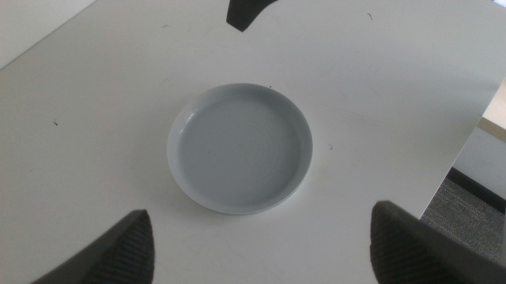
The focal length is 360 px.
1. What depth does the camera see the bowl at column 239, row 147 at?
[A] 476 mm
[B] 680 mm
[A]
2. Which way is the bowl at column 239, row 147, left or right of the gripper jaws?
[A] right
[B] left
[B]
